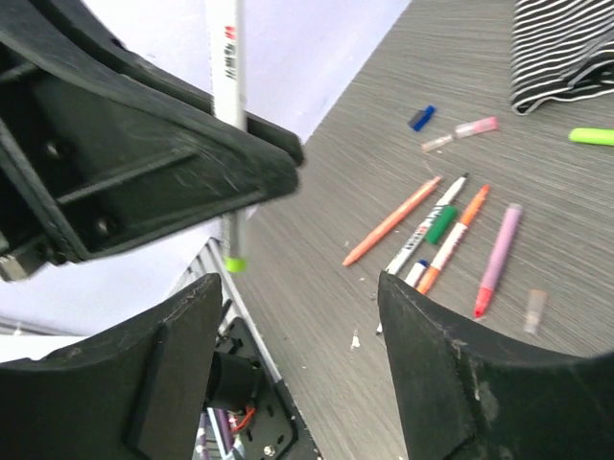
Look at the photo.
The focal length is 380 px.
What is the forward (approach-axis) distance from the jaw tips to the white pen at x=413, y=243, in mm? I'd say 157 millimetres.
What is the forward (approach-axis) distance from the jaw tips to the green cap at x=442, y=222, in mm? I'd say 164 millimetres.
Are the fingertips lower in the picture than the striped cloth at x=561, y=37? Yes.
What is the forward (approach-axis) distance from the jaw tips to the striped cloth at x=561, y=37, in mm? I'd say 293 millimetres.
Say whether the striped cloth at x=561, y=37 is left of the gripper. No
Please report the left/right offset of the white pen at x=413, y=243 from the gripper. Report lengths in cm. Roughly 11.6 centimetres right.
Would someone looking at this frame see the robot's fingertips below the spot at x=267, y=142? Yes.
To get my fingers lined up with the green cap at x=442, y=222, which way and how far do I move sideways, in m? Probably 0.140 metres right.
